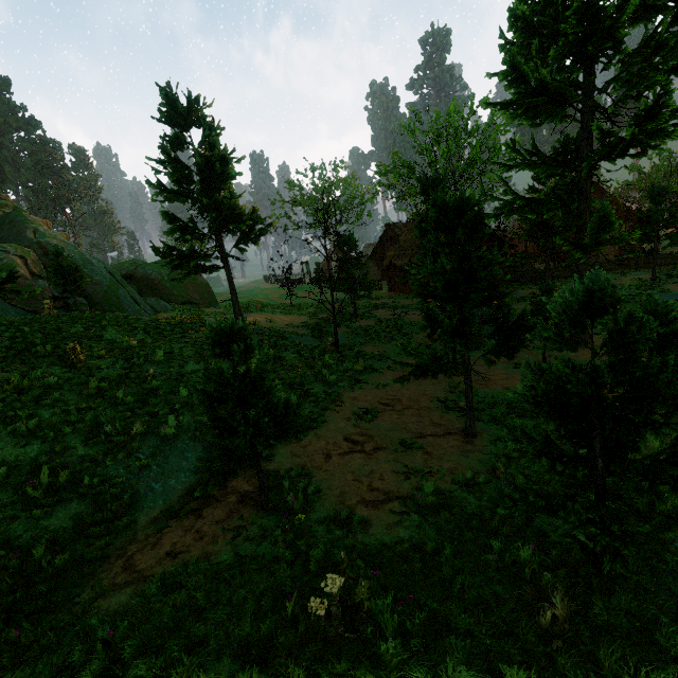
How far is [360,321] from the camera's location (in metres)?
24.4

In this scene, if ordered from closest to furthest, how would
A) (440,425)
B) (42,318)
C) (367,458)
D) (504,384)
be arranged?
(367,458), (440,425), (504,384), (42,318)

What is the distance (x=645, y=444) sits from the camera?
8.00m

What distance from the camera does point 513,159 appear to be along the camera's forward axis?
16.2 metres

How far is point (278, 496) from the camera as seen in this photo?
6.55 meters

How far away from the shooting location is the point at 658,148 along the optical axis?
1232cm

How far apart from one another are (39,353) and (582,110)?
73.5 feet

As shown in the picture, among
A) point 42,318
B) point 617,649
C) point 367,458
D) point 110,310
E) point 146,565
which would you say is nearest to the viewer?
point 617,649

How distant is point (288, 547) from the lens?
5.24 m

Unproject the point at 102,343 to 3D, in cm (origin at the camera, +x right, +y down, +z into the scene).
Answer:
(-887, 18, 1270)

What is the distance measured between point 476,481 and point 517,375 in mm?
8845

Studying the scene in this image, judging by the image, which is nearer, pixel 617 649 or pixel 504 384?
pixel 617 649

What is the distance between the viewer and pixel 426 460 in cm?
785

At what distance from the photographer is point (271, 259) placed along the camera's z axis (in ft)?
112

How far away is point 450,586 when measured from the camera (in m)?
4.23

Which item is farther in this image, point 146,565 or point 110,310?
point 110,310

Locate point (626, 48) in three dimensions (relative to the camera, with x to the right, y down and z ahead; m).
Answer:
(9.80, -9.91, 11.55)

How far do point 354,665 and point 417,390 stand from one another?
10.1 meters

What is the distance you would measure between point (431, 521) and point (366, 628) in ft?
7.97

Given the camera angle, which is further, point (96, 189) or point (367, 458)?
point (96, 189)

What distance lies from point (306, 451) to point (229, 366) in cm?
572

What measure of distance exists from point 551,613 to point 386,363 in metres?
12.6

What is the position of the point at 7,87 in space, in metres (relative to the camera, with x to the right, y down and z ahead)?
(-61.86, -47.01, 63.34)
